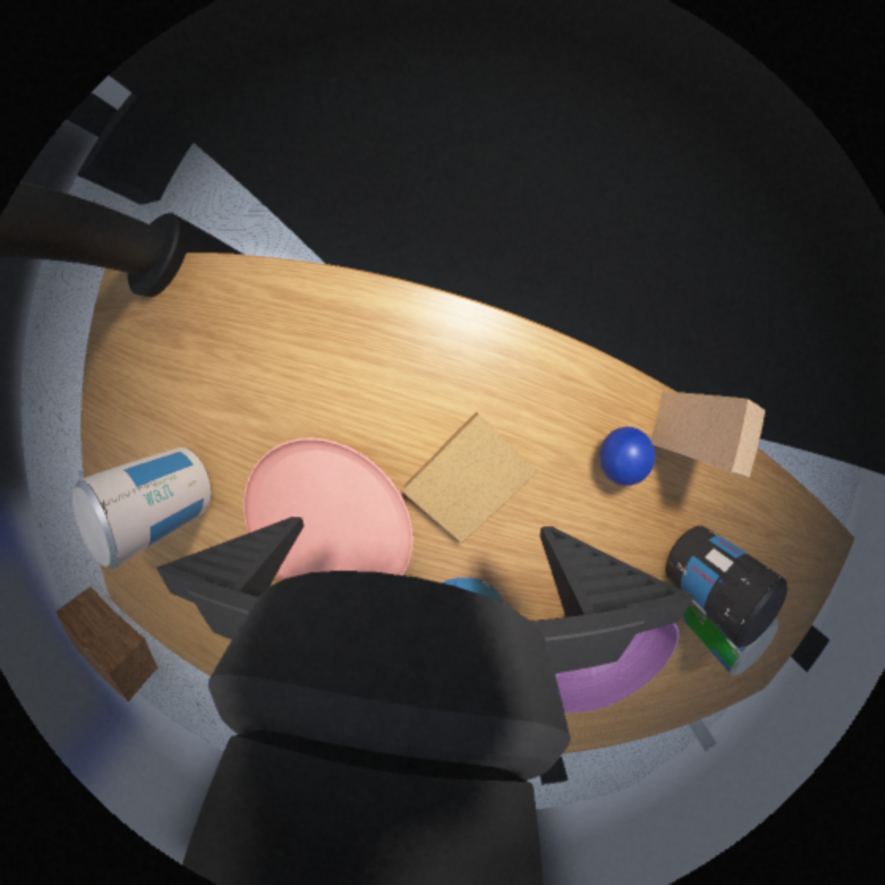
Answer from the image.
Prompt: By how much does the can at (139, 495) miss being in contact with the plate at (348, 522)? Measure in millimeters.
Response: 43 mm.

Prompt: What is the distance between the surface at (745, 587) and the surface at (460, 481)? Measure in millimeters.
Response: 241 mm.

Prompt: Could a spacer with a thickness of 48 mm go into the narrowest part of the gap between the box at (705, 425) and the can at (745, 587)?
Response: Yes.

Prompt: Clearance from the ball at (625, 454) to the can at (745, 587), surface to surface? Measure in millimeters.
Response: 108 mm.

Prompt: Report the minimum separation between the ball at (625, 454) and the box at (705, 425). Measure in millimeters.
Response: 16 mm.

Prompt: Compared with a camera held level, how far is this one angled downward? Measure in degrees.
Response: 80 deg.

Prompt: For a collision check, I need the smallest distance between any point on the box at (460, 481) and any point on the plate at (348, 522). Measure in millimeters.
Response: 4 mm.

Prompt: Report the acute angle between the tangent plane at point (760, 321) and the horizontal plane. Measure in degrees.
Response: 90 deg.

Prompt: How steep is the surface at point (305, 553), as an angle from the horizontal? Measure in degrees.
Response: 0 deg.

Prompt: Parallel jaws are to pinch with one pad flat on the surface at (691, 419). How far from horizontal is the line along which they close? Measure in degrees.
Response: 0 deg.

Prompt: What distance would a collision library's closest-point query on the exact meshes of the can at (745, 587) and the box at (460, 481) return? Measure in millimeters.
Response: 180 mm.

